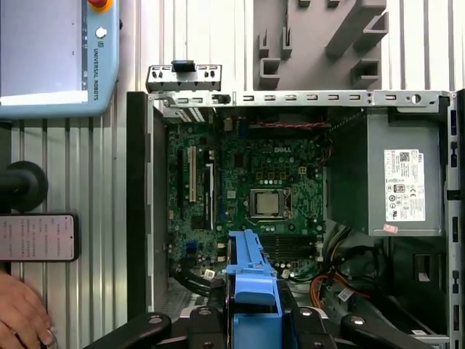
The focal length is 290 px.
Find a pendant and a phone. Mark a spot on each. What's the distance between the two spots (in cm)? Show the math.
Pendant: pixel (51, 58), depth: about 44.6 cm
Phone: pixel (36, 235), depth: about 46.2 cm
Gap in the image plane: about 28.4 cm
Depth gap = 46.2 - 44.6 = 1.6 cm
Total distance = sqrt(gap in the image plane^2 + depth gap^2) = sqrt(28.4^2 + 1.6^2) = 28.4 cm
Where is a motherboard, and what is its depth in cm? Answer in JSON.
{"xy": [255, 197], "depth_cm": 44.4}
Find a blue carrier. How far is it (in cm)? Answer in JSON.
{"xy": [251, 273], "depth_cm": 14.2}
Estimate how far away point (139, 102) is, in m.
0.301
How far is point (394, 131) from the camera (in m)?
0.309
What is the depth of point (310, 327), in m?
0.100
